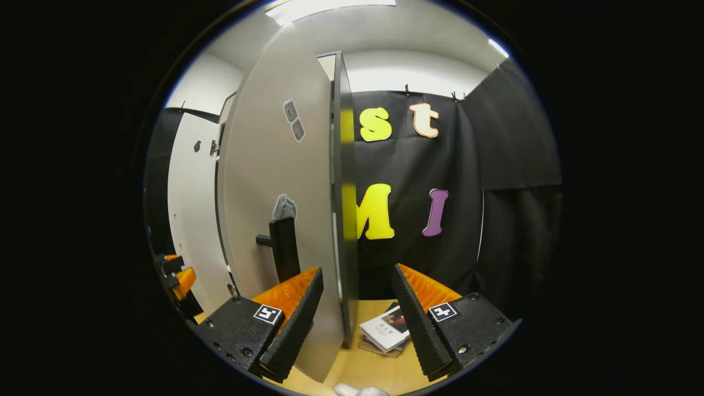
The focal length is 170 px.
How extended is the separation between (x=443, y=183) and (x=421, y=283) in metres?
0.890

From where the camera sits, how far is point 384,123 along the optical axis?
2.688ft

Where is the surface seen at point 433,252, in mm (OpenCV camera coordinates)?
(481, 274, 871)

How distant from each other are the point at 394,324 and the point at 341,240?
1.410 ft

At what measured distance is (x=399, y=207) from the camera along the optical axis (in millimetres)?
865

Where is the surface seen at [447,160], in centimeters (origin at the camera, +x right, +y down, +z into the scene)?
(55.8, -33.9, 81.1)

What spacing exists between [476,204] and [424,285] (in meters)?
1.011

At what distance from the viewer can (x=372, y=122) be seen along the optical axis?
824 mm

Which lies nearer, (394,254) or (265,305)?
(265,305)

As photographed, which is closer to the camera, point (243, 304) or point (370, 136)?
point (243, 304)

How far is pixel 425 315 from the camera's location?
68 mm

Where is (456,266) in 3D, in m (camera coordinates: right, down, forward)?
(0.675, 0.405, 0.852)

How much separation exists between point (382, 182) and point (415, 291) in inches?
31.61

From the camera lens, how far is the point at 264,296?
0.088 meters

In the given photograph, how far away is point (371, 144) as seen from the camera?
0.842 meters

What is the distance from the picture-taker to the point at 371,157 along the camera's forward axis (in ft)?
2.788

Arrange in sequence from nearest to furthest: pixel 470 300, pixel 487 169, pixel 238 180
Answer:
pixel 470 300 < pixel 238 180 < pixel 487 169

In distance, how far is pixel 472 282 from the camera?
0.807 m

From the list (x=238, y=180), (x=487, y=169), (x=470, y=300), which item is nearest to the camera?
(x=470, y=300)

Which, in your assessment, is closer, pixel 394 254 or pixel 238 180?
pixel 238 180

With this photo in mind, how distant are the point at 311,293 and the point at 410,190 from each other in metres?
0.841

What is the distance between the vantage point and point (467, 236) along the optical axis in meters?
0.830

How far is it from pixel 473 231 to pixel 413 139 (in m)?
0.731
